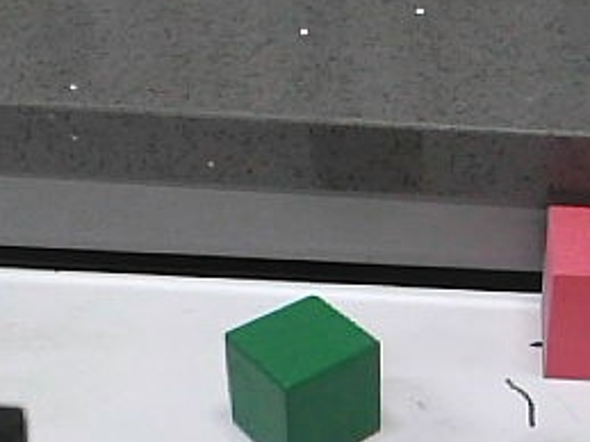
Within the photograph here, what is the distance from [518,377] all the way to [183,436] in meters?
0.154

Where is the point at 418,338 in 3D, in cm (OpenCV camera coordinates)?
(6.0, 5.8, 54.4)

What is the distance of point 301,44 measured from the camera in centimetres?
62.4

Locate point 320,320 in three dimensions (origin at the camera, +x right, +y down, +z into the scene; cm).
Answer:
(1.1, 4.2, 48.0)

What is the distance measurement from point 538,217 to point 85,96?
232mm

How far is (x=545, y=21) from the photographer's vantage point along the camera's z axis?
644 mm

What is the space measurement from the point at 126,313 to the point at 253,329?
119mm

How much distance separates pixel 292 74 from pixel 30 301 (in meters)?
0.176

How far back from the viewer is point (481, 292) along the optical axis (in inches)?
22.63

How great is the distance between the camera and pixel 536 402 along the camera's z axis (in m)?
0.500

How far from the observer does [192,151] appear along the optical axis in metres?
0.567

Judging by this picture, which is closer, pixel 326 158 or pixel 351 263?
pixel 326 158

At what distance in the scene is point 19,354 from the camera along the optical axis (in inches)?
21.79

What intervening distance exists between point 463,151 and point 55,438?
0.742 feet

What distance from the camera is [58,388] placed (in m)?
0.530

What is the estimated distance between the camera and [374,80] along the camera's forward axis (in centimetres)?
58.0

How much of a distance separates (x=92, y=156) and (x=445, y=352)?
7.92 inches

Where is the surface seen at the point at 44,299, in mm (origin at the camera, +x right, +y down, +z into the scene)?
(-125, 40, 591)

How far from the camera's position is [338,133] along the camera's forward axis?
54.5cm
